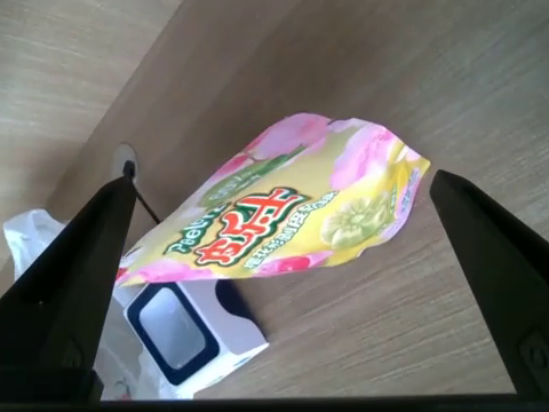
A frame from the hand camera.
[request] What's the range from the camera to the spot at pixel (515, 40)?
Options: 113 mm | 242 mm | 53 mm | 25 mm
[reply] 242 mm
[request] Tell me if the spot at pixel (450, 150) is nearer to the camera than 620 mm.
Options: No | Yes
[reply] Yes
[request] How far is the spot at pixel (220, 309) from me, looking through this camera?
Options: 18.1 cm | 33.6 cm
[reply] 33.6 cm
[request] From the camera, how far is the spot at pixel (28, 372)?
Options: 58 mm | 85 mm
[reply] 58 mm
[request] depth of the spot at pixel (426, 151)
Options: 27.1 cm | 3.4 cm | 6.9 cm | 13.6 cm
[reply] 27.1 cm
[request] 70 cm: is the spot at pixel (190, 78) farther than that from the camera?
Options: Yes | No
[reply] No
